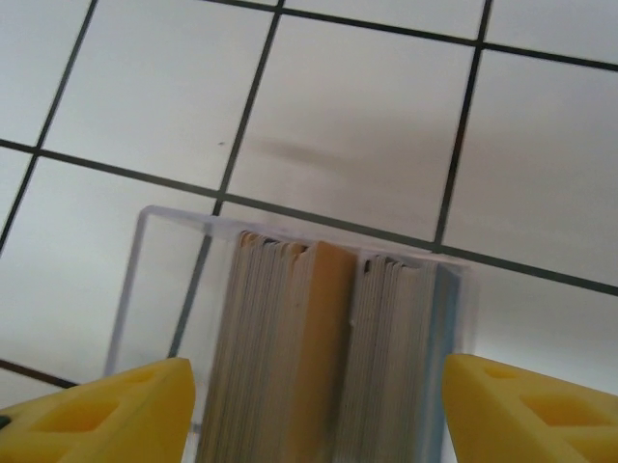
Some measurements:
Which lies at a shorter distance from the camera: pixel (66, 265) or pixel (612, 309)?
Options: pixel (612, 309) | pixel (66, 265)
pixel (612, 309)

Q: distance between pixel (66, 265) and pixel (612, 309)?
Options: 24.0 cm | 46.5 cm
24.0 cm

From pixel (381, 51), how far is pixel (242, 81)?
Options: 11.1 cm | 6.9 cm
6.9 cm

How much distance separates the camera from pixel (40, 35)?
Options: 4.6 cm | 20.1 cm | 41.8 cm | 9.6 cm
20.1 cm

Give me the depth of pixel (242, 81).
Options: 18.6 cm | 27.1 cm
18.6 cm

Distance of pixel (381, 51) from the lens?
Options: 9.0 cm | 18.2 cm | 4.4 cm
18.2 cm

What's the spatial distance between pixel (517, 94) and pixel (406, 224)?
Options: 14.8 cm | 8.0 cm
8.0 cm

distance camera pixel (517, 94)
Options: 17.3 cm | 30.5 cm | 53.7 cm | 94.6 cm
17.3 cm

